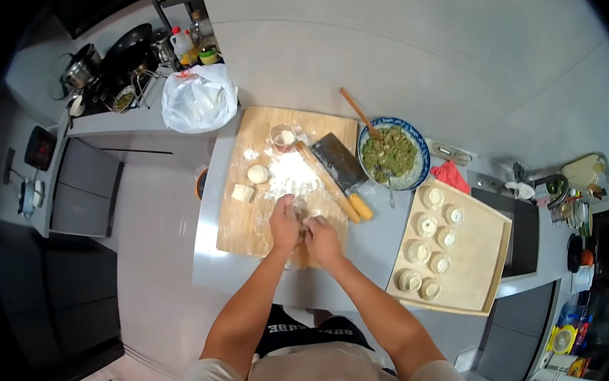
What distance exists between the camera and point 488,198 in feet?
3.074

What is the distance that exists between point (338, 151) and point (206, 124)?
390mm

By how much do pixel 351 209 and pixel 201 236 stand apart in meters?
0.442

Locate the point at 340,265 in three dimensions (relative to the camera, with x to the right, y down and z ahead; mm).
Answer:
(78, 166, 458)

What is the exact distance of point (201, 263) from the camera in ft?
1.903

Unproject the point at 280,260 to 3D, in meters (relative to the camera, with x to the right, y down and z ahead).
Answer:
(-0.053, 0.151, 0.456)

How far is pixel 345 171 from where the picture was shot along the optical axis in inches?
23.96

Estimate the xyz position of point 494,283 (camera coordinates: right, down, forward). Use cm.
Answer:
(74.6, 36.6, 55.6)

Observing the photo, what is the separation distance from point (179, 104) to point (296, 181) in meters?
0.479

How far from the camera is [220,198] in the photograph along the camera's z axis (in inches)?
23.94

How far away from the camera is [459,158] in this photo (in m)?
0.642

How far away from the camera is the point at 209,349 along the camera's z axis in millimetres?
264

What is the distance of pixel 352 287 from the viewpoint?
0.423 meters

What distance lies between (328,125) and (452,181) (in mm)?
466

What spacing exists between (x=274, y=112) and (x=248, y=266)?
469 millimetres

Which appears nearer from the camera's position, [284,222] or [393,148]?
[284,222]

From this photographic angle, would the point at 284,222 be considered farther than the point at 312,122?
No

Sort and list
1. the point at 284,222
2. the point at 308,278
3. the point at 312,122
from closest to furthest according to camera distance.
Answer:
the point at 284,222 < the point at 308,278 < the point at 312,122

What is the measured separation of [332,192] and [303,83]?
0.360m

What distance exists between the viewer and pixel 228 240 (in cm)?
57.7

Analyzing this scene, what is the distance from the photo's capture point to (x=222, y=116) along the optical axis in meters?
0.569

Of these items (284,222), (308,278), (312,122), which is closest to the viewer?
(284,222)

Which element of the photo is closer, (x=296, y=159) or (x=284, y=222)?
(x=284, y=222)
